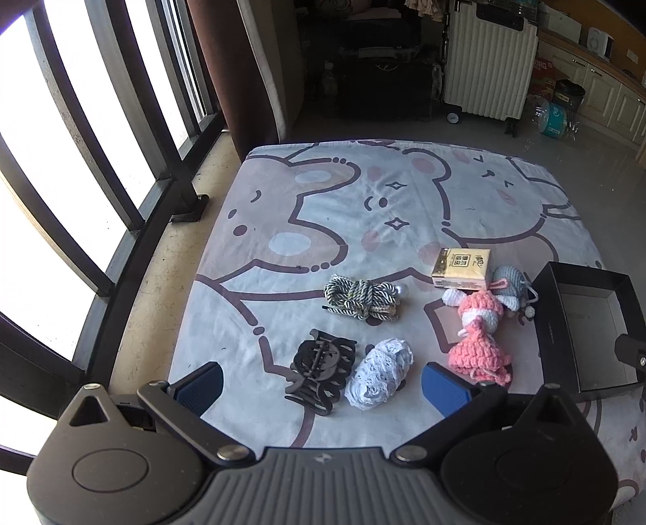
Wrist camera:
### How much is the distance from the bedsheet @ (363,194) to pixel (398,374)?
approx. 31.6 centimetres

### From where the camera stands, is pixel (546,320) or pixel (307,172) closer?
pixel (546,320)

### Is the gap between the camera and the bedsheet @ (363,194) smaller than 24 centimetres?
no

